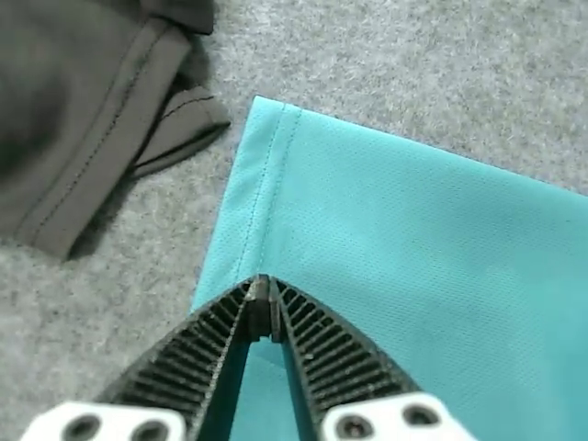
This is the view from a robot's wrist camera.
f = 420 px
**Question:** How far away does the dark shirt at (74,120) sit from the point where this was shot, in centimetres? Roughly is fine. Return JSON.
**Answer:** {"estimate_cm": 14}

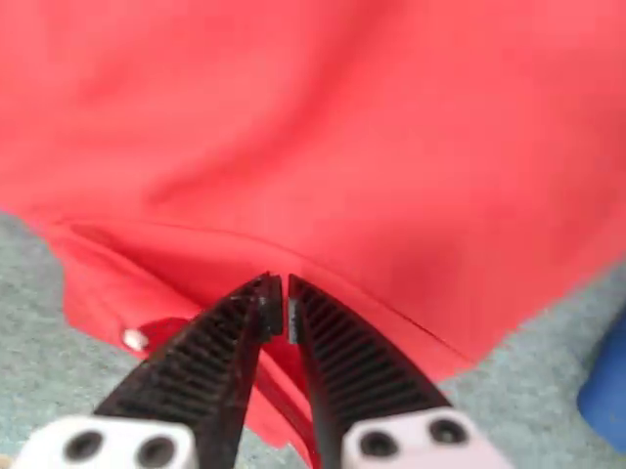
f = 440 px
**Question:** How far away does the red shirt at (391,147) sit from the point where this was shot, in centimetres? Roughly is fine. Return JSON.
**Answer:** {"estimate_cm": 13}

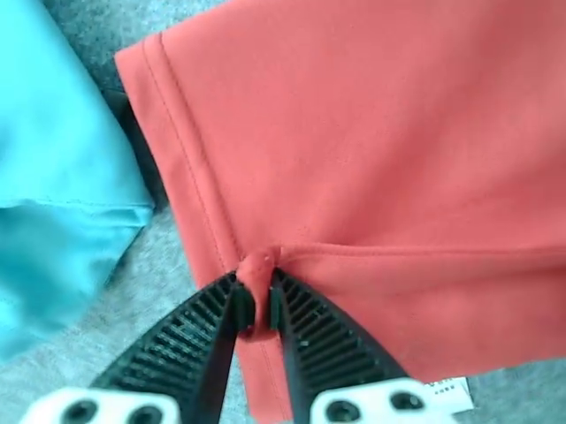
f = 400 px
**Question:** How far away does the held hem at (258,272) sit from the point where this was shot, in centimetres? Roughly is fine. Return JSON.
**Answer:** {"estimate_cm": 12}

